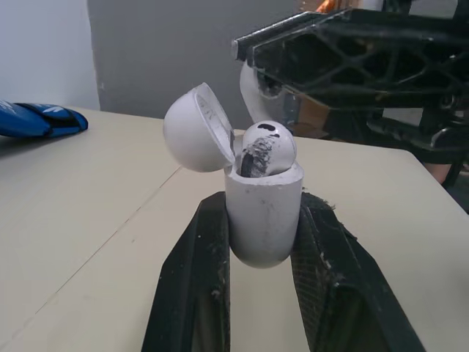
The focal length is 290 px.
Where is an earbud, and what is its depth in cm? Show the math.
Position in the image: (269, 146)
Edges: (243, 148), (296, 151)
Apparent size = √((296 - 243)² + (151 - 148)²) = 53 px
Physical size ≈ 1.4 cm
Depth = focal length · physical size / apparent size = 290 · 1.4 / 53 = 7.7 cm
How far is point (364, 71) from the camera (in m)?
0.08
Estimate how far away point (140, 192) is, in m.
0.37
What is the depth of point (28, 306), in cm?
20.9
